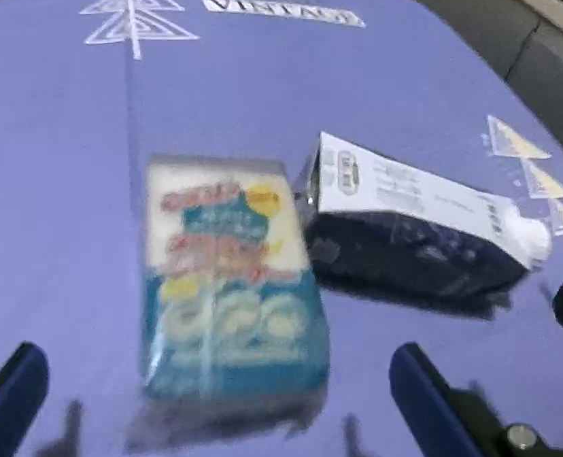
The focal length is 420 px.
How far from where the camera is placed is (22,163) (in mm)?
182

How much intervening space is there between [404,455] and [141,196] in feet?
0.545

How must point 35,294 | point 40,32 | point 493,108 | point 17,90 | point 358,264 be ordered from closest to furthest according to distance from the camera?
point 35,294 < point 358,264 < point 17,90 < point 40,32 < point 493,108

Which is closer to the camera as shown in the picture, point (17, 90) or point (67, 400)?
point (67, 400)

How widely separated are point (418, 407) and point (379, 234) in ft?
0.256

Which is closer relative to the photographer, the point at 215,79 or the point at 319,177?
the point at 319,177

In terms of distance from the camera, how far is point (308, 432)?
0.148m

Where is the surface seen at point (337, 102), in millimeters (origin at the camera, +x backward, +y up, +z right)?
(-286, 88, 41)

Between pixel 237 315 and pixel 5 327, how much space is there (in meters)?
0.093

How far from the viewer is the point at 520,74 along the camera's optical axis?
64.3 cm

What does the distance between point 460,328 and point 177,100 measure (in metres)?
0.205

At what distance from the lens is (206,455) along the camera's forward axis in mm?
132

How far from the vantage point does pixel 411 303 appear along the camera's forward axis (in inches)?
7.80

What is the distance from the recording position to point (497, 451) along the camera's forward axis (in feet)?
0.226

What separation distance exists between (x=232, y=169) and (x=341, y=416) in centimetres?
10.8

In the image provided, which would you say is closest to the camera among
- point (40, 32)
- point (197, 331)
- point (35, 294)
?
point (197, 331)

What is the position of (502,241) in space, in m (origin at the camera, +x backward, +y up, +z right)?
(-0.175, -0.005, 0.103)

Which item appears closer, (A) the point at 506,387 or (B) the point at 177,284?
(B) the point at 177,284

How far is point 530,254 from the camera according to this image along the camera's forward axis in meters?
0.180

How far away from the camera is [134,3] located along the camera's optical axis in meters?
0.319

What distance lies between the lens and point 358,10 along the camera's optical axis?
42.7cm

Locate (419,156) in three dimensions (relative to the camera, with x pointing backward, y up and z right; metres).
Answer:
(-0.275, 0.049, 0.095)

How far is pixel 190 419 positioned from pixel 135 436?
21 mm
